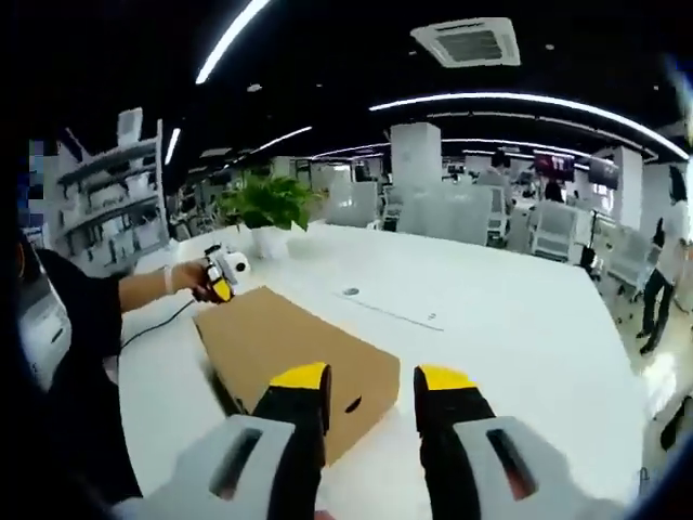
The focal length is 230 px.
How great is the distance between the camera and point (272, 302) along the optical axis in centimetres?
34.6

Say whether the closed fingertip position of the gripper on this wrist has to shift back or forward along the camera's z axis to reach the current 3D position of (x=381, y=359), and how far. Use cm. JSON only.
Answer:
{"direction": "forward", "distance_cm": 9.8}

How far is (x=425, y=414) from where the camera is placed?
0.07 metres

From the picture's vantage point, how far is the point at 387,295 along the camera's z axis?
532 millimetres

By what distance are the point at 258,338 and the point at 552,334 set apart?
1.720 ft

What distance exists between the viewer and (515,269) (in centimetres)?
61.2

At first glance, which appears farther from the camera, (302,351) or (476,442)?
(302,351)

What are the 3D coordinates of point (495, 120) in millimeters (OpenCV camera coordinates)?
(2936, -3170, 3615)

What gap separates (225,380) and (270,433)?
18.7 centimetres

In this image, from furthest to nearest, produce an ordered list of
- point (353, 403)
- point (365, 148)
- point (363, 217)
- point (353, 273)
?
point (365, 148)
point (363, 217)
point (353, 273)
point (353, 403)

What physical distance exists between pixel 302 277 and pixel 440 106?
4.54m

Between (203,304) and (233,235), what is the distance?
2.863ft

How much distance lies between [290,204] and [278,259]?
206mm

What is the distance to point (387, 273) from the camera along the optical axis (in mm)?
641

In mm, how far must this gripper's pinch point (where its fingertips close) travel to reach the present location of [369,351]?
118

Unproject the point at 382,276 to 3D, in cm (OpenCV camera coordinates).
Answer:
(5.9, 3.1, 62.5)

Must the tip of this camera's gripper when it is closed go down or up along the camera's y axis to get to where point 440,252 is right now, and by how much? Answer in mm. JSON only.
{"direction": "up", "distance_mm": 100}

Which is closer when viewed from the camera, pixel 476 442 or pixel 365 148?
pixel 476 442

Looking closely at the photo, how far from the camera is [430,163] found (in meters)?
4.18

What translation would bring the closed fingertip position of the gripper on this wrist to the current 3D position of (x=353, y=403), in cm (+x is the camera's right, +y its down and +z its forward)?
(-1.8, 6.7, 4.9)

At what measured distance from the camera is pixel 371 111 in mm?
3707

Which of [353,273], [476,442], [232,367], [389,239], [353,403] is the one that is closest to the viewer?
[476,442]

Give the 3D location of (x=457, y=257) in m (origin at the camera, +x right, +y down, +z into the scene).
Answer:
(0.325, -0.028, 0.725)

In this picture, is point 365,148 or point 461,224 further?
point 365,148

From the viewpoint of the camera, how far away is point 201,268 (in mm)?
408

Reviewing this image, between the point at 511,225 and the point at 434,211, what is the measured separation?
1802mm

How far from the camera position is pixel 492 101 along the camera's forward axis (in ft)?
9.27
